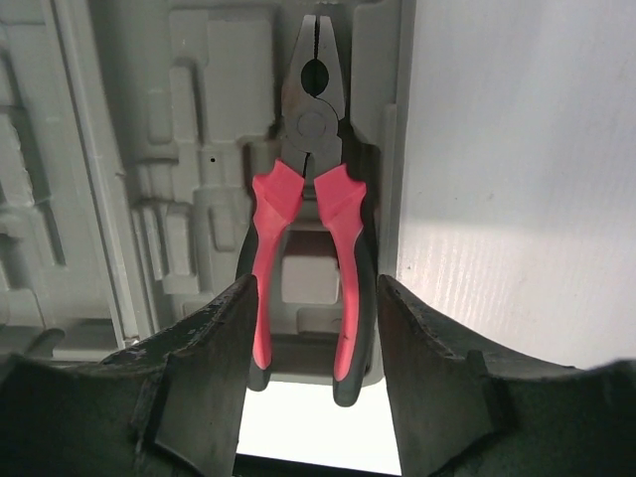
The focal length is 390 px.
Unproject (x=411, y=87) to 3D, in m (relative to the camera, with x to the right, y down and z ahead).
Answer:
(0.037, -0.062, 0.159)

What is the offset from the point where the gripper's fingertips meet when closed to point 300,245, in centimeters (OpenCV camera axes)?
(-0.8, -1.3, 3.2)

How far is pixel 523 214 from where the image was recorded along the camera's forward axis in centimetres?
17.6

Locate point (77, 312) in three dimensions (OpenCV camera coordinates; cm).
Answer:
(-13.4, 4.1, 21.1)

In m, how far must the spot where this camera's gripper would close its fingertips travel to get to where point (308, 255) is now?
0.029

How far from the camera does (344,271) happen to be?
0.546 feet

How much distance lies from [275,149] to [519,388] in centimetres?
14.3

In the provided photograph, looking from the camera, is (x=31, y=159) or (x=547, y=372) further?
(x=31, y=159)

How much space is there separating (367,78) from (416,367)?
0.109 metres

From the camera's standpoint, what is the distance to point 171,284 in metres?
0.192

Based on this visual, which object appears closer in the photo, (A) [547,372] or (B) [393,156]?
(A) [547,372]

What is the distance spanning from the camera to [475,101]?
0.523 feet

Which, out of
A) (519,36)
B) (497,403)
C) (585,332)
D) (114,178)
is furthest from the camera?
(585,332)

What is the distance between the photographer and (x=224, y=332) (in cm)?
9.3

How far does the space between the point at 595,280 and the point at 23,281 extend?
29.0cm

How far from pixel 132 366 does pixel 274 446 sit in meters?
0.208

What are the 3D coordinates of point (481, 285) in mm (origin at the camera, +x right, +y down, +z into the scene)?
(79, 23, 190)

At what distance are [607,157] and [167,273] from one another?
8.16 inches

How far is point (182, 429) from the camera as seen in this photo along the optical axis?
6.5cm

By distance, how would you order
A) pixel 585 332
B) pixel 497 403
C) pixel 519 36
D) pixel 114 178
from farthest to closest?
pixel 585 332 → pixel 114 178 → pixel 519 36 → pixel 497 403

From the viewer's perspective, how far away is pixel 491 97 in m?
0.159

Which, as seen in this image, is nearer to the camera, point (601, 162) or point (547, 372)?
point (547, 372)

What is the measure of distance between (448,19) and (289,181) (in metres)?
0.088

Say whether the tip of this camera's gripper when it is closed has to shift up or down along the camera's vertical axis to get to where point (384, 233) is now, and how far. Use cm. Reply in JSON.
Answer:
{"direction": "up", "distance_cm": 1.9}

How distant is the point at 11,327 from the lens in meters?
0.216

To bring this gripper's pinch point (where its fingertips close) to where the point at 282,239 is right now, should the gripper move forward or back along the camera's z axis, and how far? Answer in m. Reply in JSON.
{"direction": "forward", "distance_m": 0.036}

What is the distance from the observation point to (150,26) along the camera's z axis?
0.152 metres
